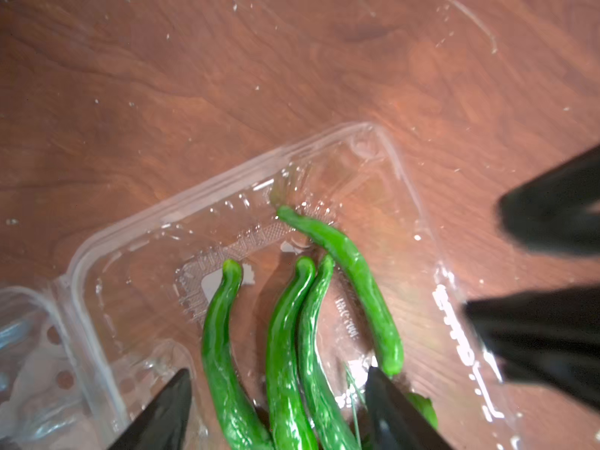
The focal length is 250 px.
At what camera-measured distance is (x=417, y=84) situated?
0.622ft

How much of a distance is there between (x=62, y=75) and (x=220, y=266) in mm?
140

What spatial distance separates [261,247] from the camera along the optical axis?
0.156 meters

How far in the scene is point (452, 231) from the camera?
18.5 centimetres

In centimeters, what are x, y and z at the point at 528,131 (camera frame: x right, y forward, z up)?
(16.7, 20.0, 6.4)

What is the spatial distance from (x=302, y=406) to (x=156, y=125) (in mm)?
178

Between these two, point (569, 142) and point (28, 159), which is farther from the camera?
point (569, 142)

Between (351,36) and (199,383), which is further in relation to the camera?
(351,36)

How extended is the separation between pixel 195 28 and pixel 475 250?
0.234 metres

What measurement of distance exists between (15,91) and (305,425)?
24.2 centimetres

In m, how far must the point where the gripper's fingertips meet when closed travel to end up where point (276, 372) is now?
0.052

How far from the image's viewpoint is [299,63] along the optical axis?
0.173m

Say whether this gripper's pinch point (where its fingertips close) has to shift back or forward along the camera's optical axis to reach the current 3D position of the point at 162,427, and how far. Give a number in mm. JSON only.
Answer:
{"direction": "back", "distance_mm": 29}

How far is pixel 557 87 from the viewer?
20.5cm

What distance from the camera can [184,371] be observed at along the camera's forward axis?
0.088 m

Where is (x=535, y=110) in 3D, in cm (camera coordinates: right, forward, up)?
(17.2, 20.2, 7.9)

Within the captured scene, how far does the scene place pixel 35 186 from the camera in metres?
0.134

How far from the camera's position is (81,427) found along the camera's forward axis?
0.133 m

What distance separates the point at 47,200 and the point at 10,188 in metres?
0.020

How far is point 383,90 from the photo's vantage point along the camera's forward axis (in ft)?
0.606

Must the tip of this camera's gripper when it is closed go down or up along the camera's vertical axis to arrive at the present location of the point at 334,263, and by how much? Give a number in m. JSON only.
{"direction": "up", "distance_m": 0.030}

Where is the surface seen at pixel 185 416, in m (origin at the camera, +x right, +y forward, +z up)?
(-0.039, 0.082, -0.061)

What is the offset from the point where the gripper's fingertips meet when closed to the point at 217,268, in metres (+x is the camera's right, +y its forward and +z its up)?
(-0.043, 0.056, 0.027)

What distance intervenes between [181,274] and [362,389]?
5.12 inches

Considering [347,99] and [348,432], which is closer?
[348,432]
